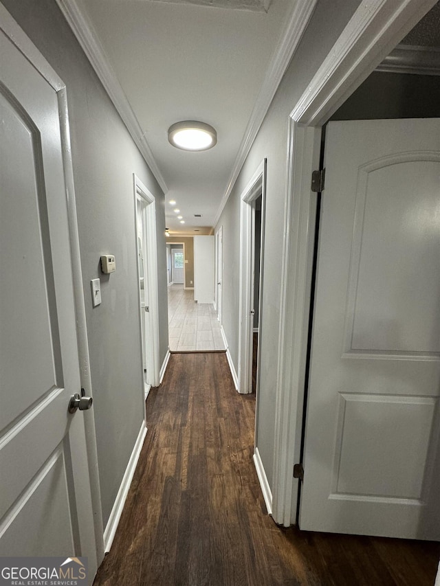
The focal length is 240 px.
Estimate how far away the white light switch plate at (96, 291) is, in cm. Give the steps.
Endpoints: (94, 278), (97, 306)
Physical span ≈ 13.1 cm
Span in pixels = sqrt((97 - 94)^2 + (306 - 278)^2) = 28 px
Distance = focal length * physical span / span in pixels = 240 * 13.1 / 28 = 112.3 cm
